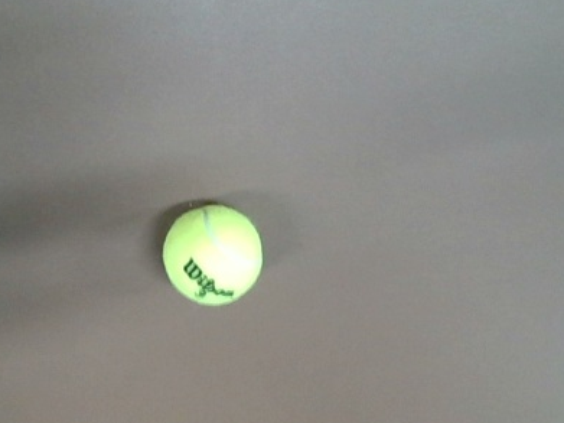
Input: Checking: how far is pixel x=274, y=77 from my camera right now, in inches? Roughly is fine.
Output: about 15 inches
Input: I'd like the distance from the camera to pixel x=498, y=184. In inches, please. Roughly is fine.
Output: about 18 inches
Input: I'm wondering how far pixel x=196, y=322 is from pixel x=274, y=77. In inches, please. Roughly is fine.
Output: about 8 inches
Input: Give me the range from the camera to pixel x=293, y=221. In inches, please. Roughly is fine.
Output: about 17 inches
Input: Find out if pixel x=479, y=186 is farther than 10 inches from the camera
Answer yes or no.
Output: yes
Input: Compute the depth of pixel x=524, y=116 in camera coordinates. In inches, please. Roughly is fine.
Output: about 17 inches
